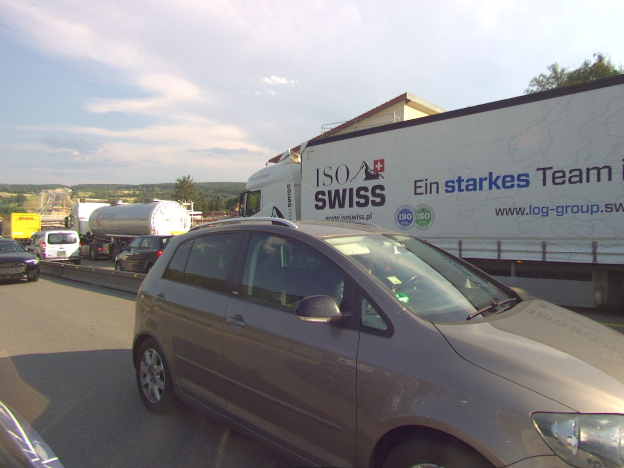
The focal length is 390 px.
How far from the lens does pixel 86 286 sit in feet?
39.0

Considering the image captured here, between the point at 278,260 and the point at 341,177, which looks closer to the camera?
the point at 278,260

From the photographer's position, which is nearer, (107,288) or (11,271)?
(107,288)

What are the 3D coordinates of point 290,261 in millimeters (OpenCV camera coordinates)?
(-172, 218, 3257)

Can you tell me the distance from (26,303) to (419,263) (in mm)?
9369

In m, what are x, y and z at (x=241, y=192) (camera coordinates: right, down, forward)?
(-2.31, -1.33, 13.06)

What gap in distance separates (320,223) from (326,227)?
18.2 inches

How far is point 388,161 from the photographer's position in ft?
30.5

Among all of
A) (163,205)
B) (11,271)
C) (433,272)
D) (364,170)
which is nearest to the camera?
(433,272)

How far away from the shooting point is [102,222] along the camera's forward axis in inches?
917

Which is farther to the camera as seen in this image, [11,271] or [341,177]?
[11,271]

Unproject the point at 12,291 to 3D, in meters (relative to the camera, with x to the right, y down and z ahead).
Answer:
(-8.35, 1.55, 11.23)

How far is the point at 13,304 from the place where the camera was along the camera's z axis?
8.84m

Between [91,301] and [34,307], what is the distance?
42.0 inches

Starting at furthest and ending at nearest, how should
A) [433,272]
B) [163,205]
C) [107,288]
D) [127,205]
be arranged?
[127,205] → [163,205] → [107,288] → [433,272]

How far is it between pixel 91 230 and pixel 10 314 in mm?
18787

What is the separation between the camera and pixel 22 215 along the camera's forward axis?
44132 mm

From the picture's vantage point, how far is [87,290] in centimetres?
1116

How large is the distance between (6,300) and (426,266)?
34.7 ft

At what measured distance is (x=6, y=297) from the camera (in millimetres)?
10067

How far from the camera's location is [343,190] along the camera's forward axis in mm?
10182

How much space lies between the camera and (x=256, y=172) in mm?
12873

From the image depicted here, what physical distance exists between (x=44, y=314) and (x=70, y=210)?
22652 mm
